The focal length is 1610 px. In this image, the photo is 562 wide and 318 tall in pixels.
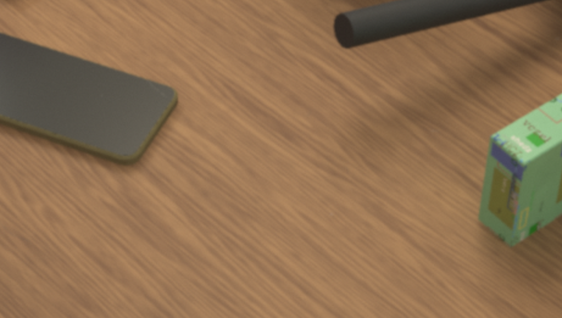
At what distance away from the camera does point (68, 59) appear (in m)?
1.033

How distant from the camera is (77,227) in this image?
947 millimetres

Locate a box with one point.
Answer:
(551, 160)

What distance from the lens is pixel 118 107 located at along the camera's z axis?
1003 mm

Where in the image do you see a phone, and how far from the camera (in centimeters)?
(59, 98), 100.9 centimeters

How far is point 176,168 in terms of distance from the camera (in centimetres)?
98.0

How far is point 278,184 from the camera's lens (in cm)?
97.1

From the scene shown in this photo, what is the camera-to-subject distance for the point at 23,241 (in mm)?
939

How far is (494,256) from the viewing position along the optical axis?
3.067 ft
